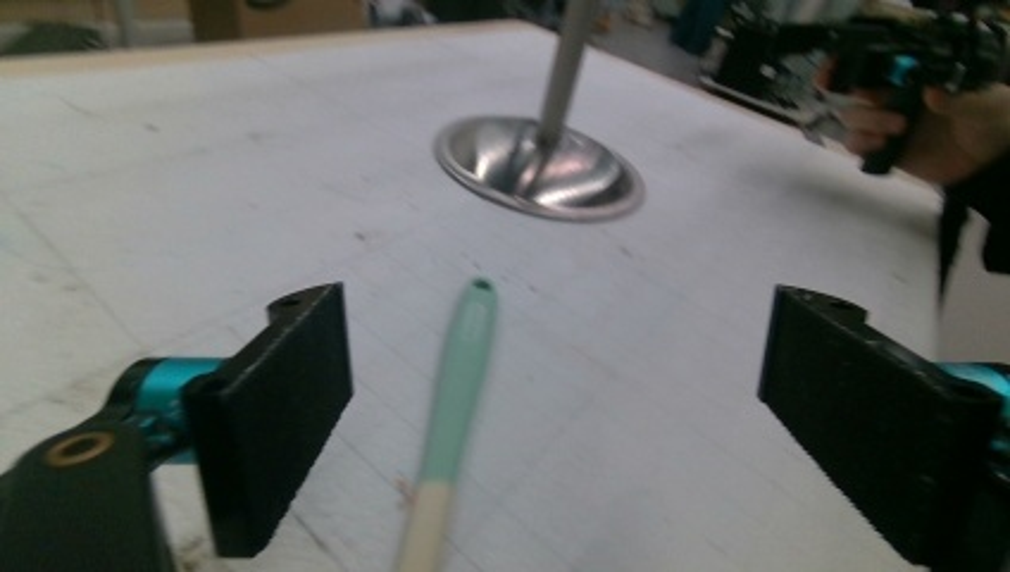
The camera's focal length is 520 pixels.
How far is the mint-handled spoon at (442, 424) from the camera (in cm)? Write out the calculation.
Actual span ≈ 1.3 cm
Edge pixels: (429, 422), (466, 430)
Span in the image = √((466 - 429)² + (430 - 422)²) = 38 px
Depth = focal length × actual span / span in the image = 520 × 1.3 / 38 = 17.8 cm
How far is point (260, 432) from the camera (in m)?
0.069
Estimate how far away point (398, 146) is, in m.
0.344
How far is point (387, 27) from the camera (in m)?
2.382
